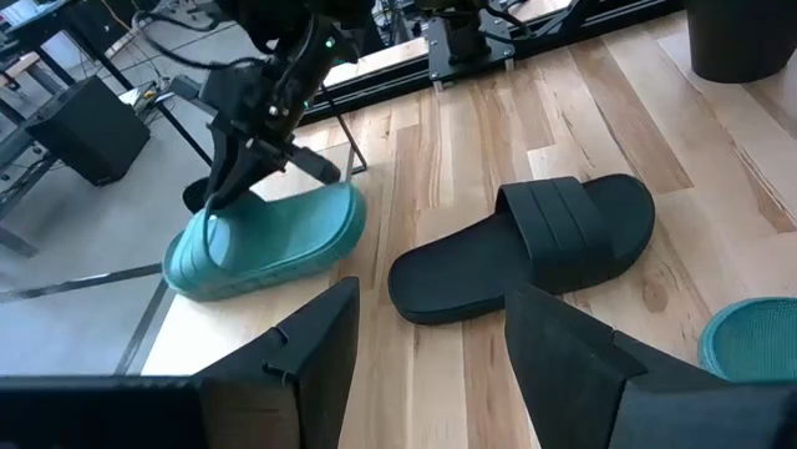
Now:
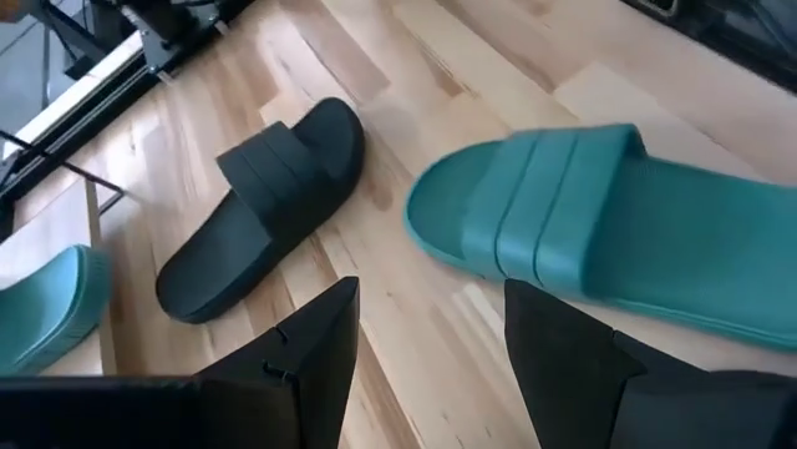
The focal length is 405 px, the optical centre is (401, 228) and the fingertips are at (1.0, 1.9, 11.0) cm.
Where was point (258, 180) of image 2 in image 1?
[544, 223]
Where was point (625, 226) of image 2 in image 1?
out of view
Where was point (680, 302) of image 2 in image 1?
out of view
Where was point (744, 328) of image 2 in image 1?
out of view
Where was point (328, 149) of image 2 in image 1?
[615, 224]
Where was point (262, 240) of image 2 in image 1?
[516, 278]
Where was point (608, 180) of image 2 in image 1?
out of view
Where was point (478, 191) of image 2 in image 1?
out of view
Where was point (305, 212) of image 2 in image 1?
[572, 274]
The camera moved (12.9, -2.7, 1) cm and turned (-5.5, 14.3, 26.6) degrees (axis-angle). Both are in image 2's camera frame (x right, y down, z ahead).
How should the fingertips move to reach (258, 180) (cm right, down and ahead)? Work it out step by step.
Same point in image 1: (544, 223)
Lens distortion: small
With the camera's turn undone = (544, 223) rotated by (5.5, -14.3, -26.6) degrees = (417, 148)
Disparity in x = 417 - 258 = 159 px
Pixels from centre = 417 - 401 = 16 px
Depth = (focal length × move right - pixels from centre × move ahead) / disparity = (405 × 12.9 - 16 × 1) / 159 = (5224.5 - 16) / 159 = 5208.5 / 159 = 32.8 cm
Right of the camera = (x - centre x) × depth / focal length = (258 - 401) × 32.8 / 405 = -11.6 cm
Down from the camera = (y - centre y) × depth / focal length = (180 - 228) × 32.8 / 405 = -3.9 cm
From the fingertips = (right, down, depth) - fingertips = (-11.6, -3.9, 32.8) - (1.0, 1.9, 11.0) = (-12.6, -5.8, 21.8) cm
Would closing now pinch that exact spot? no
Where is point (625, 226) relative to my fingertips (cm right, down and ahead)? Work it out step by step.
Same point in image 1: out of view, so can't triangulate
Depth by eye ≈ 23.1 cm
Right of the camera = (x - centre x) × depth / focal length = (625 - 401) × 23.1 / 405 = 12.8 cm
Down from the camera = (y - centre y) × depth / focal length = (226 - 228) × 23.1 / 405 = -0.1 cm
From the fingertips = (right, down, depth) - fingertips = (12.8, -0.1, 23.1) - (1.0, 1.9, 11.0) = (11.8, -2.0, 12.1) cm
Would closing now pinch that exact spot? no
